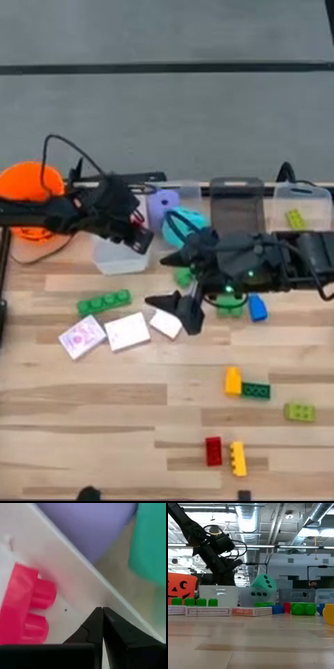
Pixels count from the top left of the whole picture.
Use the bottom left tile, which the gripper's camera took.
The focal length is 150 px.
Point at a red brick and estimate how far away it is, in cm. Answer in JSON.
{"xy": [21, 610], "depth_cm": 10.7}
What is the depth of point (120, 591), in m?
0.186
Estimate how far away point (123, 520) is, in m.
0.102
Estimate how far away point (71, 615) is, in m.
0.151
